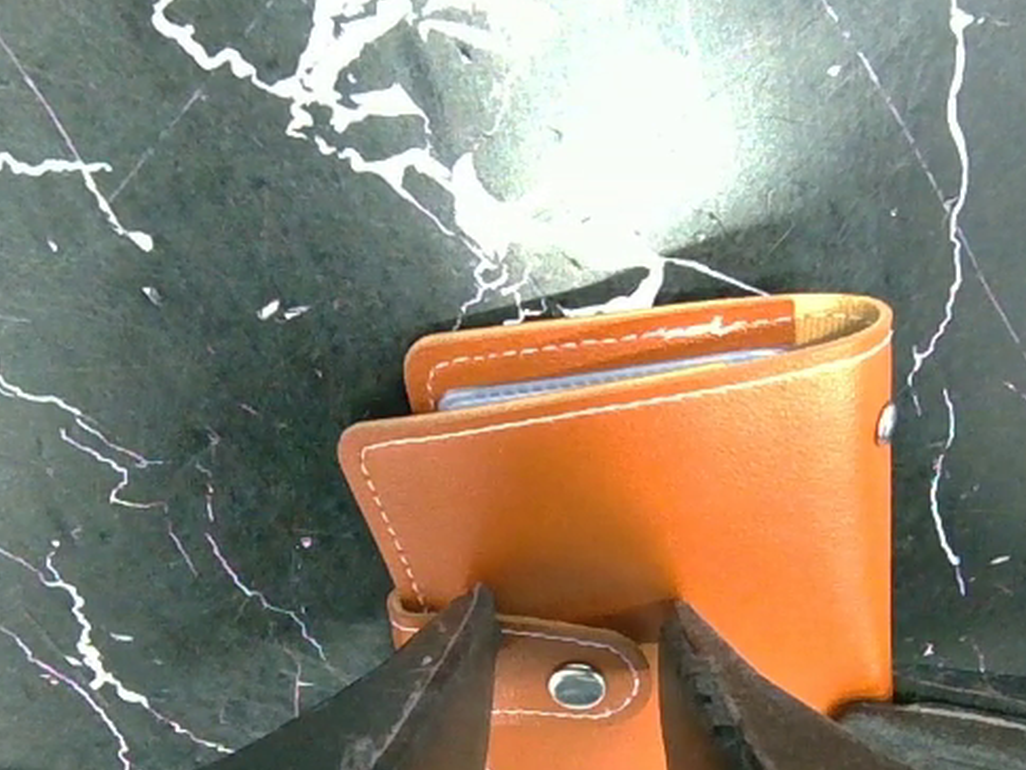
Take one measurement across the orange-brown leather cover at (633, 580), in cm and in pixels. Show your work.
Actual span ≈ 8.0 cm
Edge pixels: (389, 609), (889, 551)
Span in pixels = sqrt((889 - 389)^2 + (609 - 551)^2) = 503 px
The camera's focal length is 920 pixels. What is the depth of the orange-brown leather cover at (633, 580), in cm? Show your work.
Depth = focal length * actual span / span in pixels = 920 * 8.0 / 503 = 14.6 cm
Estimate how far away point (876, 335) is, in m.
0.126
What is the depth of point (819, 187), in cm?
13.9
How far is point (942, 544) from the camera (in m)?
0.189
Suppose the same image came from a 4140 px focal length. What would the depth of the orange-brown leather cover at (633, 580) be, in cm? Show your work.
Depth = focal length * actual span / span in pixels = 4140 * 8.0 / 503 = 65.8 cm
